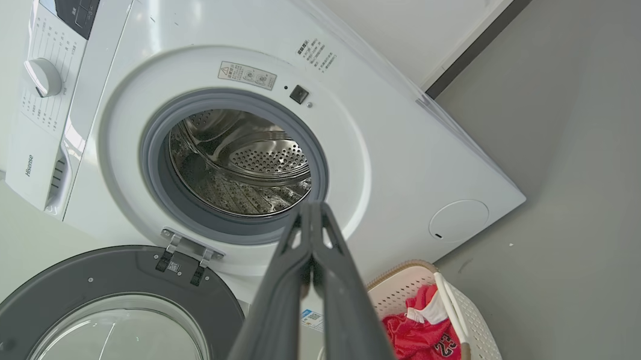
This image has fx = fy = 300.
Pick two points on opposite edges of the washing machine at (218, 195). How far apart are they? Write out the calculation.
Actual size ≈ 95.3 cm
Endpoints: (21, 195), (522, 195)
Size in pixels = 522 - 21 = 501 px
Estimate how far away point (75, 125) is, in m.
0.474
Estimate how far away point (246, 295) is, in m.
0.737
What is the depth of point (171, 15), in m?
0.377
